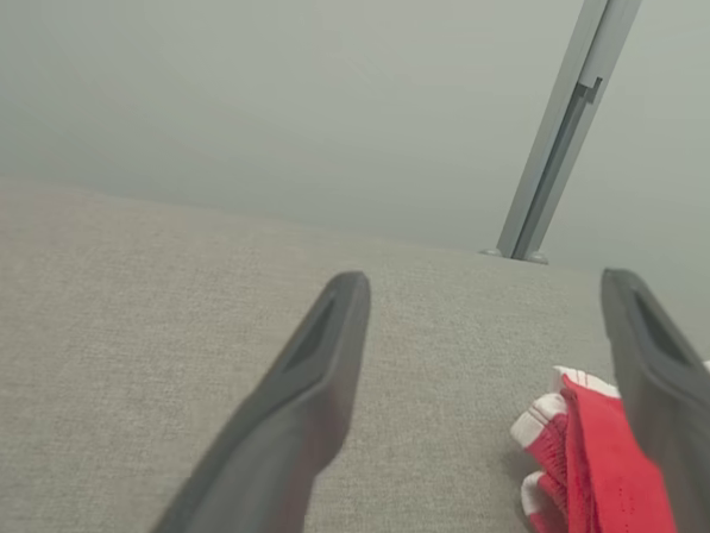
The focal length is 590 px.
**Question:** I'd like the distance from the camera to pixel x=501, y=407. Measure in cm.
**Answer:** Close to 30.4 cm.

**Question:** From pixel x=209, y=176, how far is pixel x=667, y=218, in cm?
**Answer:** Looks like 62.2 cm.

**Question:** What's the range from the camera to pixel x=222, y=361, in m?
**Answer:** 0.303 m, roughly.

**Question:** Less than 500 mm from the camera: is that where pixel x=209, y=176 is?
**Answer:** no

